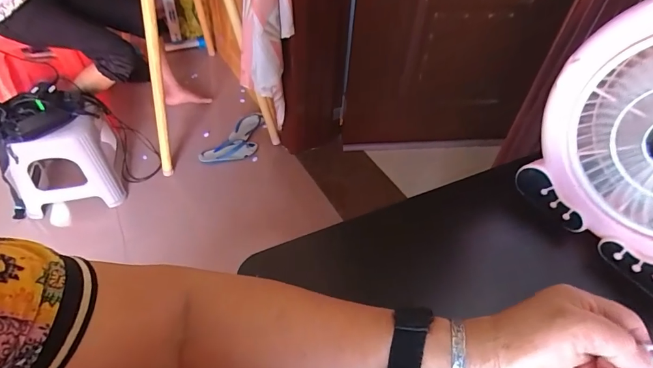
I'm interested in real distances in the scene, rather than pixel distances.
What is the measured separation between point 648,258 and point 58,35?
5.570 feet

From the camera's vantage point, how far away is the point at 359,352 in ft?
0.818

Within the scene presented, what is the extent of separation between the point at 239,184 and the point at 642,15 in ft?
4.804

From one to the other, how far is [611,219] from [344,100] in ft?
4.299

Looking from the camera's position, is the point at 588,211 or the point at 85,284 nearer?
the point at 85,284

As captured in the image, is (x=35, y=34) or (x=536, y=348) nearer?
(x=536, y=348)

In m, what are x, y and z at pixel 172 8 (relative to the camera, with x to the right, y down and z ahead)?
(-0.842, -0.956, 2.072)

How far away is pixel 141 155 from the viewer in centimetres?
155.6

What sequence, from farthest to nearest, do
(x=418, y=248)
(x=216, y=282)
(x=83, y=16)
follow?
(x=83, y=16)
(x=418, y=248)
(x=216, y=282)

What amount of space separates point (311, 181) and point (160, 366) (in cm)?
137.8

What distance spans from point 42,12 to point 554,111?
161.3cm

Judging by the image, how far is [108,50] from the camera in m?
1.346

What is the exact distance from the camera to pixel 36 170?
1.424m

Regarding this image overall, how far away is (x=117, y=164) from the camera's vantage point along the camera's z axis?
1.505 m

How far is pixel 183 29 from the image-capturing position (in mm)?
2218

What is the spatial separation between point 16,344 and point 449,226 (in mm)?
443

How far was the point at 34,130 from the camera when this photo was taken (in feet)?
3.752

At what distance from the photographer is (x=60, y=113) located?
3.949 ft

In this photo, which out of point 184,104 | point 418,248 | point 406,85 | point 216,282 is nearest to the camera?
point 216,282

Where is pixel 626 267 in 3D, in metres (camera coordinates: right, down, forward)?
(0.297, 0.082, 0.375)

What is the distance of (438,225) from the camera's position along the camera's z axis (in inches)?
19.66

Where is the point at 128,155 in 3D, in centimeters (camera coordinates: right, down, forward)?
(-80.9, -11.6, 154.5)
